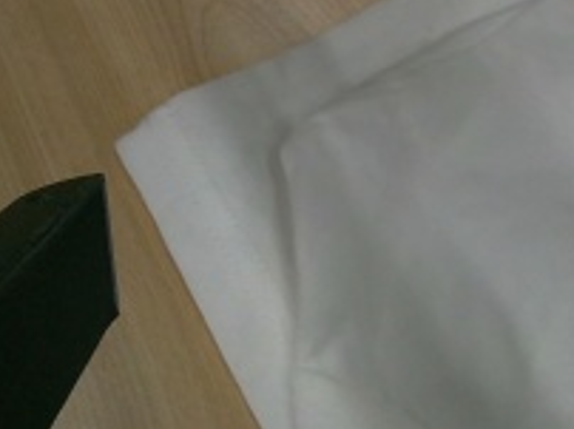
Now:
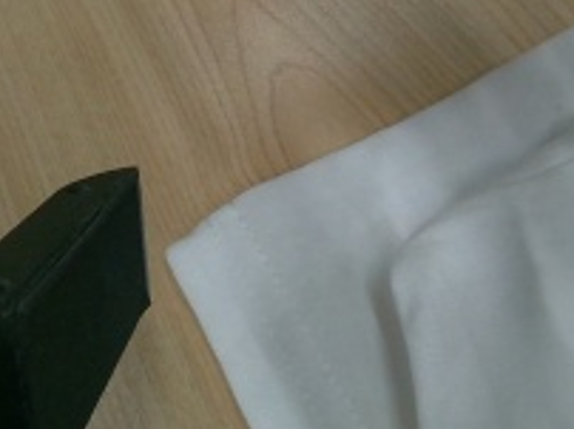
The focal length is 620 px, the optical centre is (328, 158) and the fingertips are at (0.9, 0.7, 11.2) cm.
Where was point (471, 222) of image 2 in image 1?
[349, 109]
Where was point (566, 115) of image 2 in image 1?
[435, 31]
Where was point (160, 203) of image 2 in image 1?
[112, 109]
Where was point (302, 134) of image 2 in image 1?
[225, 54]
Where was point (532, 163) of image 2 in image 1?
[405, 67]
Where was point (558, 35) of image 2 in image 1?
out of view
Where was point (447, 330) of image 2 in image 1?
[323, 188]
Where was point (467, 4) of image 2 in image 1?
out of view
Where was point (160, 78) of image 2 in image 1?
[113, 14]
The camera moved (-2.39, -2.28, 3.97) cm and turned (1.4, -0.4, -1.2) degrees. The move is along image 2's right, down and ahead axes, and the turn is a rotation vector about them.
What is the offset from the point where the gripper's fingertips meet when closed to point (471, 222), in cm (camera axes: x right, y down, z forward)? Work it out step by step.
Same point in image 1: (349, 109)
Lens distortion: small
Without the rotation = (349, 109) rotated by (-1.4, 0.4, 1.2) degrees = (354, 125)
Shift in x = 354 - 471 = -117 px
Pixels from centre = 354 - 328 = 26 px
Depth = (focal length * move right - pixels from centre * move ahead) / shift = (620 * (-2.39) - 26 * 3.97) / (-117) = (-1481.8 - 103.22) / (-117) = -1585.02 / (-117) = 13.5 cm
Right of the camera = (x - centre x) * depth / focal length = (471 - 328) * 13.5 / 620 = 3.1 cm
Down from the camera = (y - centre y) * depth / focal length = (222 - 158) * 13.5 / 620 = 1.4 cm
From the fingertips = (right, down, depth) - fingertips = (3.1, 1.4, 13.5) - (0.9, 0.7, 11.2) = (2.2, 0.7, 2.3) cm
Between the fingers? no
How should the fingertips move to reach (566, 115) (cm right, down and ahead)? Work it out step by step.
Same point in image 1: (435, 31)
Lens distortion: small
Without the rotation = (435, 31) rotated by (-1.4, 0.4, 1.2) degrees = (441, 49)
Shift in x = 441 - 566 = -125 px
Pixels from centre = 441 - 328 = 113 px
Depth = (focal length * move right - pixels from centre * move ahead) / shift = (620 * (-2.39) - 113 * 3.97) / (-125) = (-1481.8 - 448.61) / (-125) = -1930.41 / (-125) = 15.4 cm
Right of the camera = (x - centre x) * depth / focal length = (566 - 328) * 15.4 / 620 = 5.9 cm
Down from the camera = (y - centre y) * depth / focal length = (115 - 158) * 15.4 / 620 = -1.1 cm
From the fingertips = (right, down, depth) - fingertips = (5.9, -1.1, 15.4) - (0.9, 0.7, 11.2) = (5.0, -1.8, 4.2) cm
Between the fingers? no
